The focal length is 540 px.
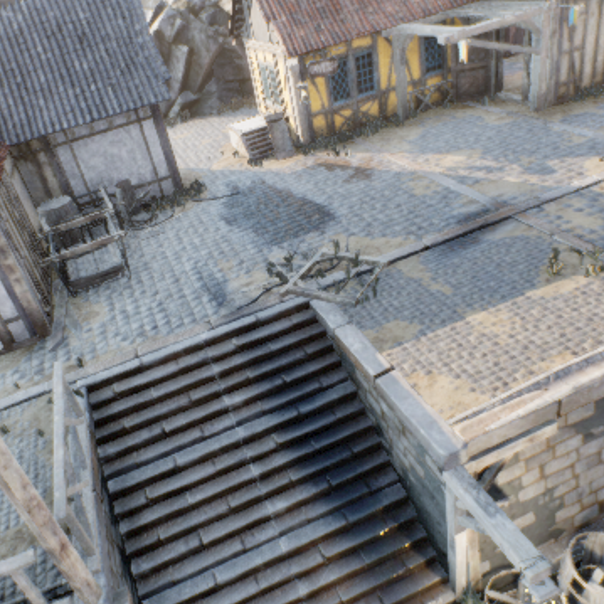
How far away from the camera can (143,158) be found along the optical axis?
48.8ft

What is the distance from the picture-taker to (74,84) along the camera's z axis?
13.1 meters

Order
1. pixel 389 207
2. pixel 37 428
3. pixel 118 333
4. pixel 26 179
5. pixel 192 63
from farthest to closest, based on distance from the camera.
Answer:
pixel 192 63, pixel 26 179, pixel 389 207, pixel 118 333, pixel 37 428

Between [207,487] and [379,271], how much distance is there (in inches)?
196

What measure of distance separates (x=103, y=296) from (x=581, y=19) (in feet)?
48.5

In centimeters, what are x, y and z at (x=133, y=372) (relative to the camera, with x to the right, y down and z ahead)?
(-305, 126, 948)

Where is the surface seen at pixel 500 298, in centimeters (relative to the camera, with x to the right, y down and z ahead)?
(331, -8, 952)

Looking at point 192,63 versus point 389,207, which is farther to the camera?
point 192,63

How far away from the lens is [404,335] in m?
9.11

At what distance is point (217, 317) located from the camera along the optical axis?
10.2m

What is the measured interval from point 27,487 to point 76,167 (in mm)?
11377

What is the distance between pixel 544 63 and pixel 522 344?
1068cm

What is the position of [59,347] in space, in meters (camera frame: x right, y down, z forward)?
(-4.83, 0.89, 10.32)

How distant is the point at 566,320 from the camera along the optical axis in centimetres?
883

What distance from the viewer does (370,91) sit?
56.1 feet

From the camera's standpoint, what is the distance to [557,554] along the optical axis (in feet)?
29.1

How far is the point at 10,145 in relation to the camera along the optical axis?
1251 centimetres

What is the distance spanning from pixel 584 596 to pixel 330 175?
1078cm

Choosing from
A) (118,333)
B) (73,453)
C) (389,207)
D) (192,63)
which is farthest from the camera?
(192,63)

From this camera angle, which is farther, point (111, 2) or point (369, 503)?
point (111, 2)

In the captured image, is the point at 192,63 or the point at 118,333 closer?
the point at 118,333

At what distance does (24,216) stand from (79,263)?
171 cm

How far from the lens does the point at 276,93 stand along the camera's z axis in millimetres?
17522
